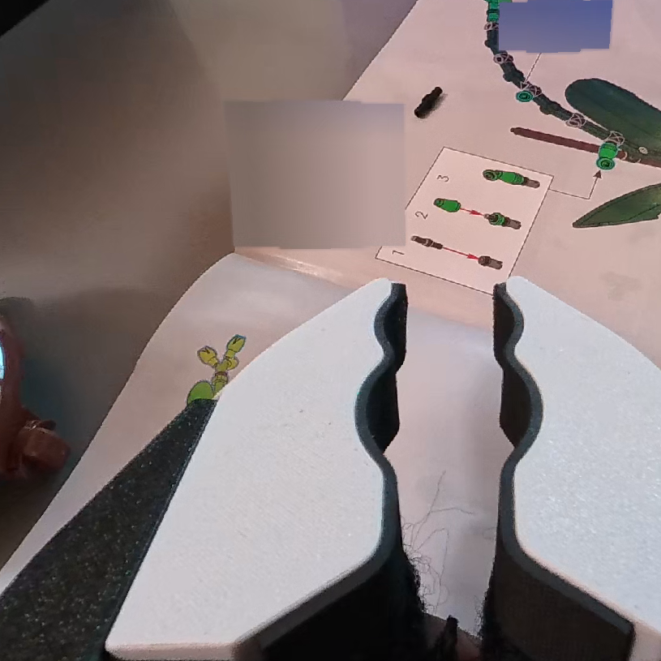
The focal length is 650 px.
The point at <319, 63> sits 27 cm from the camera.
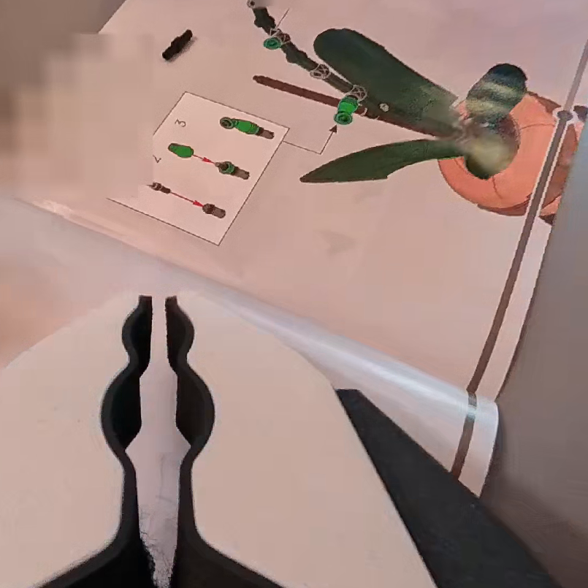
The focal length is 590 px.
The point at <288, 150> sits 21 cm from the camera.
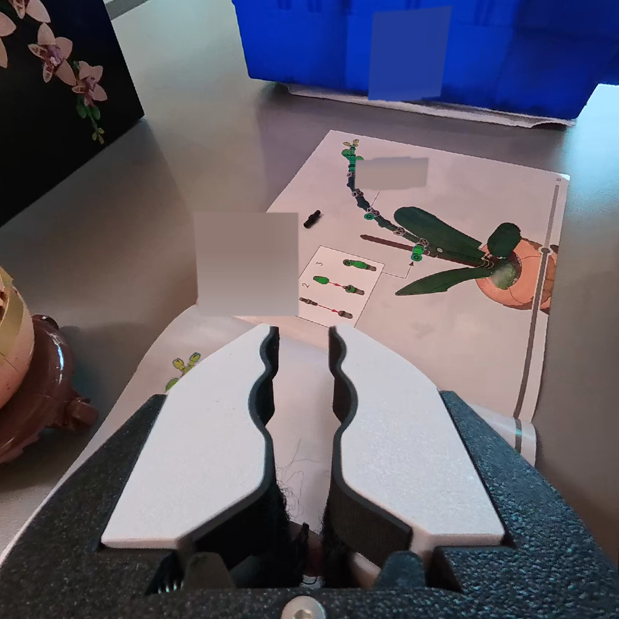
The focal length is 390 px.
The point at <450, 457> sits 7 cm from the camera.
